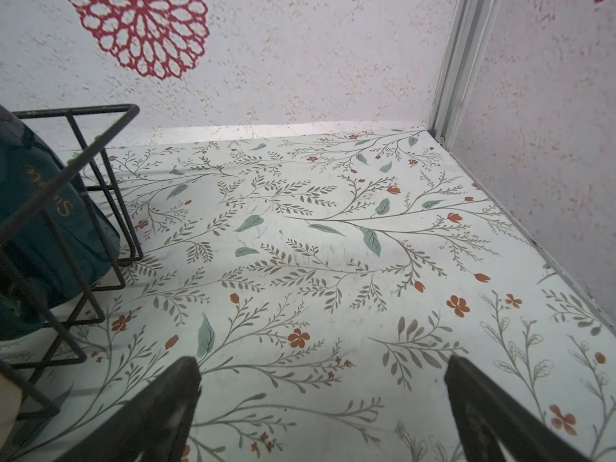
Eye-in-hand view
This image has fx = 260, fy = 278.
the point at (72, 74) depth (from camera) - 402 mm
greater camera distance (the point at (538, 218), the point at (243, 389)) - The point at (538, 218)
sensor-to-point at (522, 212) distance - 320 mm
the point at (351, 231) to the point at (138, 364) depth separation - 78 mm
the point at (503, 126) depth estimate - 338 mm
